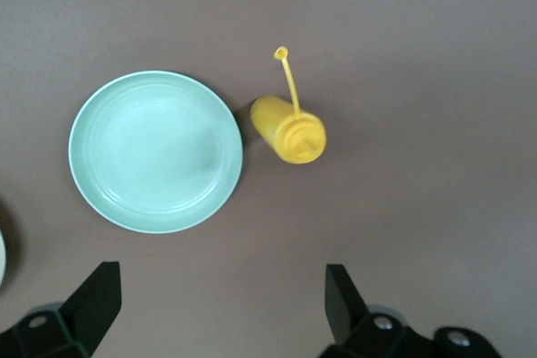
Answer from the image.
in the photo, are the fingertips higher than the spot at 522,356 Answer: yes
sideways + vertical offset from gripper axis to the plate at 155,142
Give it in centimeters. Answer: 10.1 to the left; 3.1 up
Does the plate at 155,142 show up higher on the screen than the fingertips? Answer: yes
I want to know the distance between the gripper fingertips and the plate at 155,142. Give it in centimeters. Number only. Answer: 29.0
